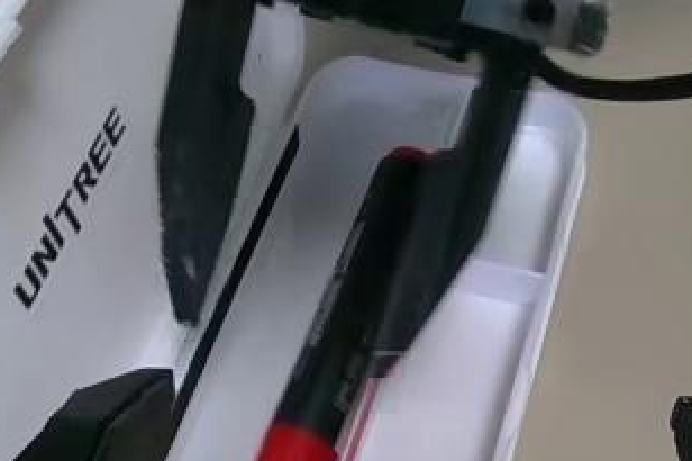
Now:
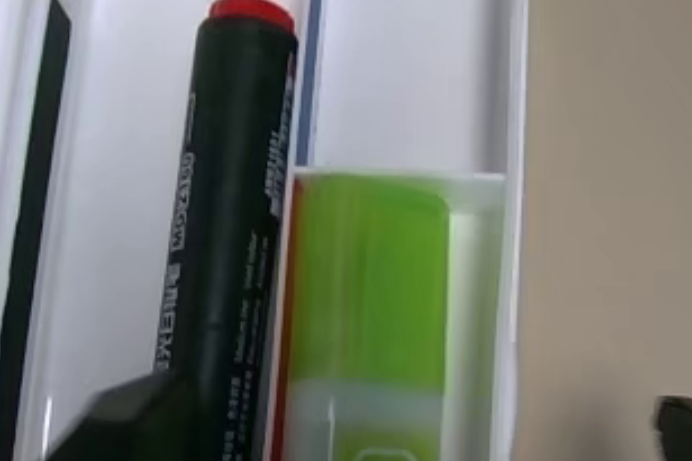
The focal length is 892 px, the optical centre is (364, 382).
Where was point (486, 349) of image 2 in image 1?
[512, 382]
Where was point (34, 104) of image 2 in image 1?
[268, 181]
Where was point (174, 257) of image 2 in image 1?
[337, 276]
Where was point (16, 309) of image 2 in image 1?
[226, 293]
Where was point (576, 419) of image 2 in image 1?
[562, 441]
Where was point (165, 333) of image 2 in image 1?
[320, 318]
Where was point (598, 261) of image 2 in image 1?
[597, 349]
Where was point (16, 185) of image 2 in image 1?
[245, 224]
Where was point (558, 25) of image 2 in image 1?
[600, 207]
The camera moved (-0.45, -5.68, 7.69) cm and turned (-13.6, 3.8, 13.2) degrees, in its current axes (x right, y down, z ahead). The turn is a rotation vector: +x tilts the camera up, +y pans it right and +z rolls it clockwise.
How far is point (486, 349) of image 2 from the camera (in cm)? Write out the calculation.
Match in image 1: (512, 382)
Lens distortion: small
With the camera's turn undone = (512, 382) rotated by (13.6, -3.8, -13.2) degrees = (427, 141)
Parallax in y = 141 − 349 = -208 px
Pixels from centre = 141 − 382 = -241 px
Depth = (focal length × move down − pixels from centre × move ahead) / parallax = (892 × (-5.68) − (-241) × 7.69) / (-208) = (-5066.56 − (-1853.29)) / (-208) = -3213.27 / (-208) = 15.4 cm
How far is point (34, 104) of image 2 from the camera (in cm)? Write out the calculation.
Match in image 1: (268, 181)
Lens distortion: small
With the camera's turn undone = (268, 181) rotated by (13.6, -3.8, -13.2) degrees = (123, -22)
Parallax in y = -22 − 104 = -126 px
Pixels from centre = -22 − 382 = -404 px
Depth = (focal length × move down − pixels from centre × move ahead) / parallax = (892 × (-5.68) − (-404) × 7.69) / (-126) = (-5066.56 − (-3106.76)) / (-126) = -1959.8 / (-126) = 15.6 cm
